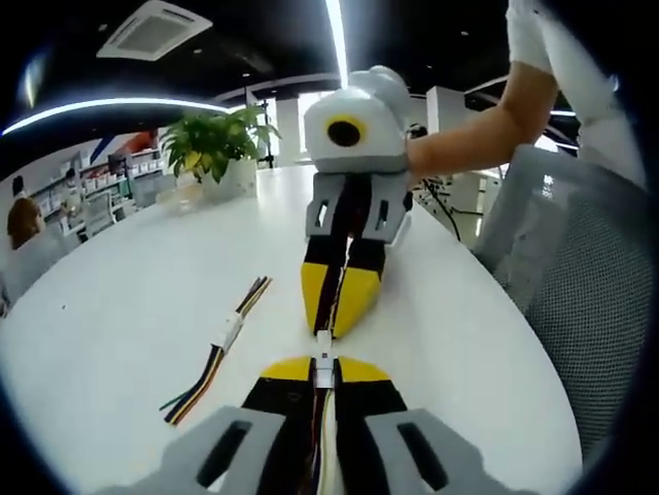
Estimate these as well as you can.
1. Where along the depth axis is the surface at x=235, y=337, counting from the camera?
I'd say 14.3cm.
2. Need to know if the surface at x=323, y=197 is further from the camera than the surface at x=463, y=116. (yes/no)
no
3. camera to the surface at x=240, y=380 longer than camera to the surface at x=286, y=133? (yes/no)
no
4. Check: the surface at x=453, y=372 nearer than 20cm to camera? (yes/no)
yes
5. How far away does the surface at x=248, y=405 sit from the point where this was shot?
Maybe 6.4cm.
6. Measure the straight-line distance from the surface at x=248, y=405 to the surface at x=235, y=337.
They're about 8.8cm apart.
